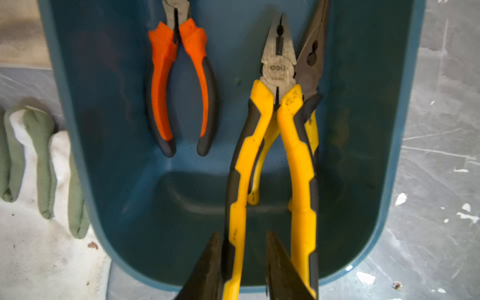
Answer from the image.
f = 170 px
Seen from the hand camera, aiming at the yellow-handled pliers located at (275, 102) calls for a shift up.
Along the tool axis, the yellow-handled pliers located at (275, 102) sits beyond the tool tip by 3 centimeters.
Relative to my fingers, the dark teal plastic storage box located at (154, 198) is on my left.
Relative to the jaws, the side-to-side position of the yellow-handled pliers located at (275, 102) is 2 centimeters right.
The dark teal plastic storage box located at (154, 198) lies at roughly 14 centimeters from the camera.
